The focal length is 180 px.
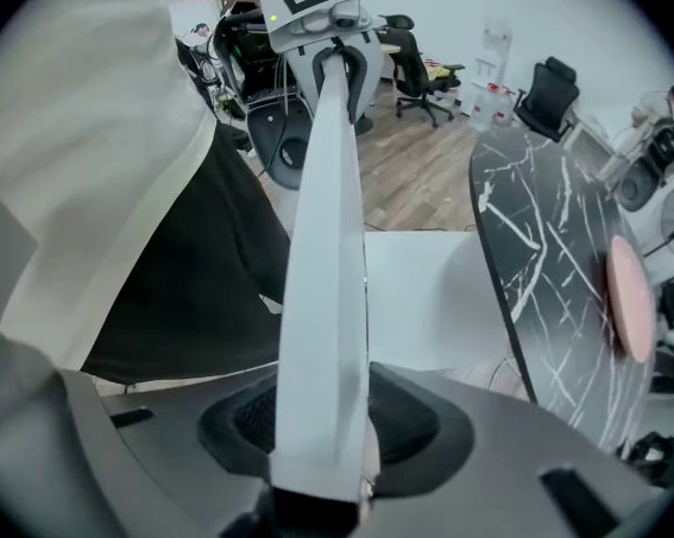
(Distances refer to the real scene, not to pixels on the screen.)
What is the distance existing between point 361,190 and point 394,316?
0.986 m

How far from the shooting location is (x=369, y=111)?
5.349ft

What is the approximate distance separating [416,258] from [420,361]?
26.9 centimetres

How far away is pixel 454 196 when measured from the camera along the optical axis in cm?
107.0

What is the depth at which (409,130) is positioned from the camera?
56.20 inches

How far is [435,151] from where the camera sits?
1275 millimetres

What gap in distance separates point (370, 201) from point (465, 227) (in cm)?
61.8

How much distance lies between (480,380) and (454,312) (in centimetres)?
63.1

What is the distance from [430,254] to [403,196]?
0.787 metres

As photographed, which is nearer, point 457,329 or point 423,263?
point 457,329

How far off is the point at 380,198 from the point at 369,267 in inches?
32.05

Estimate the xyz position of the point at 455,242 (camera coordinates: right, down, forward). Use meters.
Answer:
(0.354, -0.081, 0.484)

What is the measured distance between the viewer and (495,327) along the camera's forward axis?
15.15 inches

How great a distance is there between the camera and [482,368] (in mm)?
672

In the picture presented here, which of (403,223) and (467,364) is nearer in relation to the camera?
(467,364)

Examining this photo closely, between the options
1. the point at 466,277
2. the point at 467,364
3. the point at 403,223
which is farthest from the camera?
the point at 403,223

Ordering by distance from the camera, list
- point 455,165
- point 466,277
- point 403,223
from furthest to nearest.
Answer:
point 455,165, point 403,223, point 466,277

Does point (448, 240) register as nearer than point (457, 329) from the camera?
No

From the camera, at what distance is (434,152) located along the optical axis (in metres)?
1.270

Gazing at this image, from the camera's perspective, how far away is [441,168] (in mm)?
1188

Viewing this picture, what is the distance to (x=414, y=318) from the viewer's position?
1.367 ft

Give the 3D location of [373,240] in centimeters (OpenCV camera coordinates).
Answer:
(10.5, -8.2, 50.8)

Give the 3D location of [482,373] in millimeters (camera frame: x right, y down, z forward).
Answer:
(712, 500, 664)
